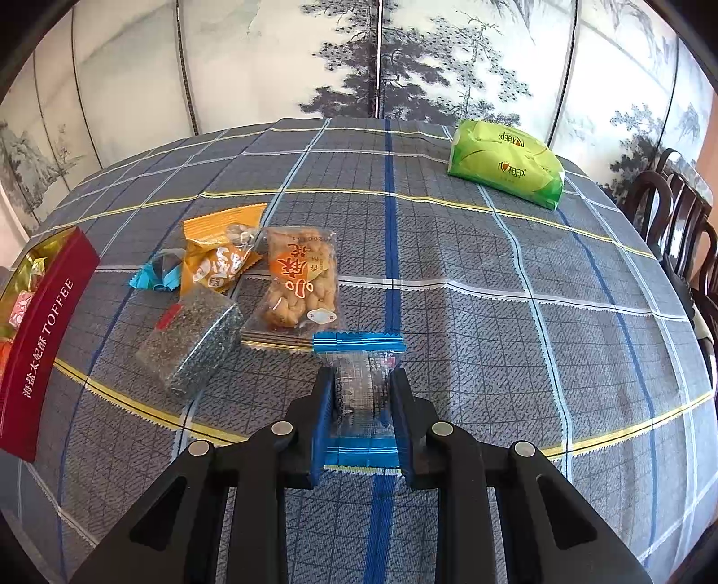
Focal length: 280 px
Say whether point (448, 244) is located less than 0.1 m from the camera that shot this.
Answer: Nope.
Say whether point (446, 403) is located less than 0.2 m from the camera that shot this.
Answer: Yep.
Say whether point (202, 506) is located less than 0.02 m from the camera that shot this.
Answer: Nope.
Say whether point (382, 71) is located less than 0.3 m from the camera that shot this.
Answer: Nope.
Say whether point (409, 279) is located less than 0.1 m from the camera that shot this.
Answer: Nope.
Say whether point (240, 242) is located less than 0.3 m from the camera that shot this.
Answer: Yep.
